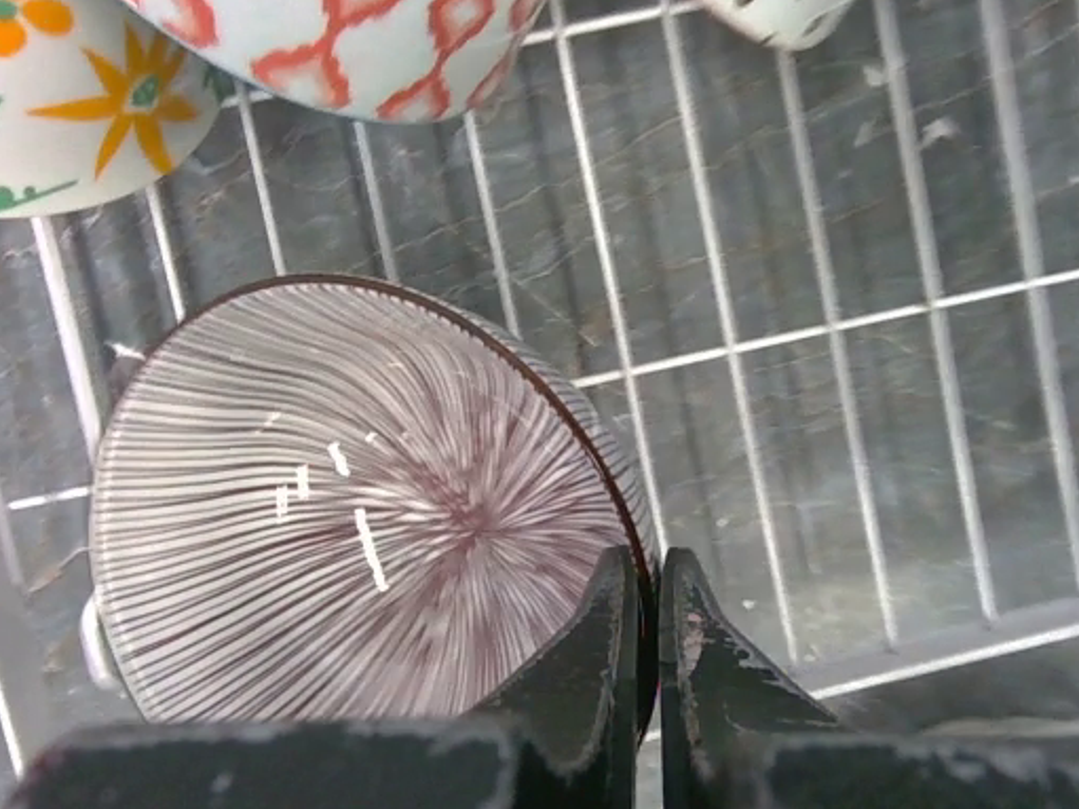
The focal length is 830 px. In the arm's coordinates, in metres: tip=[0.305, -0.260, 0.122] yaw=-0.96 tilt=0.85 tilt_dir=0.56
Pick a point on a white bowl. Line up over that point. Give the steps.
White bowl: at (96, 104)
Where the gripper would land: (635, 515)
Offset right in the picture ≈ -0.104 m
Offset up in the picture ≈ 0.087 m
Picture right, in the arm's axes = (cos(yaw), sin(yaw)) = (cos(-0.96), sin(-0.96)) = (0.574, -0.819)
Picture up, in the arm's axes = (-sin(yaw), cos(yaw)) = (0.819, 0.574)
Move = offset right × picture right + offset up × picture up = -0.104 × (0.574, -0.819) + 0.087 × (0.819, 0.574) = (0.012, 0.135) m
Target = tip + move = (0.305, -0.260) + (0.012, 0.135) = (0.317, -0.125) m
Length of the move = √(0.012² + 0.135²) = 0.136 m
Lined up before the move (within 0.02 m)? 0.136 ≥ 0.02, so no
